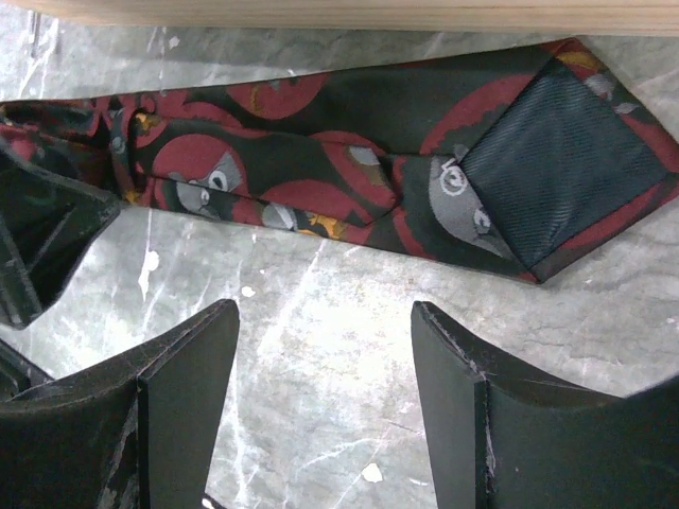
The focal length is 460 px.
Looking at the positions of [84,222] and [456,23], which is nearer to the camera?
[456,23]

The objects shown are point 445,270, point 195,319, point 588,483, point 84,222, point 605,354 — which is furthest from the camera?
point 84,222

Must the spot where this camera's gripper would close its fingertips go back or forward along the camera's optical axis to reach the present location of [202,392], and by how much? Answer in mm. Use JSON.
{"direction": "back", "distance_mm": 36}

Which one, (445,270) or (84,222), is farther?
(84,222)

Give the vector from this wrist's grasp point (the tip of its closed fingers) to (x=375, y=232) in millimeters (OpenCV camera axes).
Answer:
(20, -27, 39)

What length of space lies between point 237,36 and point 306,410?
18.8 centimetres

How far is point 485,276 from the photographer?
17.4 cm

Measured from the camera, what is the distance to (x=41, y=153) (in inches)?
9.59

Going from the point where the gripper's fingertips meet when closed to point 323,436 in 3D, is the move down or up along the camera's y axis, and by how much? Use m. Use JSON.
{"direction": "down", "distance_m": 0.071}

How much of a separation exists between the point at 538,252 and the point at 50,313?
35.7 cm

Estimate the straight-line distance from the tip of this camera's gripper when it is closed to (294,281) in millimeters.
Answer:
76

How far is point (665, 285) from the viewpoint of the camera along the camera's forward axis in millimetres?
144

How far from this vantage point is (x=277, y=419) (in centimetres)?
23.9

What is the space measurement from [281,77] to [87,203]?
111mm

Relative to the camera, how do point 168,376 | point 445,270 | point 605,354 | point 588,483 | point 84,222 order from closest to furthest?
point 588,483, point 168,376, point 605,354, point 445,270, point 84,222

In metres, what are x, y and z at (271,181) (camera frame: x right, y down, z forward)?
(-0.031, -0.033, 0.207)

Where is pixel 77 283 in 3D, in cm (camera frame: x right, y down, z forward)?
(-18.8, 2.1, 32.9)

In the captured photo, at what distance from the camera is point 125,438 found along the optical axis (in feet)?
0.244

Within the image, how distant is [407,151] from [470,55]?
4.0cm

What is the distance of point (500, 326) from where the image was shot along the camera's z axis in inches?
6.80

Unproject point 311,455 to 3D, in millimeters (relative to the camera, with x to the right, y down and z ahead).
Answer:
(-14, 100, 229)

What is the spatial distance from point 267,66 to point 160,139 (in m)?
0.071

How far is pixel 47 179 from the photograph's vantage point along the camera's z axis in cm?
19.3

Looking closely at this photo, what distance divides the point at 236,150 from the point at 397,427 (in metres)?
0.146

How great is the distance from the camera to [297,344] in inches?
8.91

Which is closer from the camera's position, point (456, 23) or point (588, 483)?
point (588, 483)

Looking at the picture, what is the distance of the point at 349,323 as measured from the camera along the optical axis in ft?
0.686
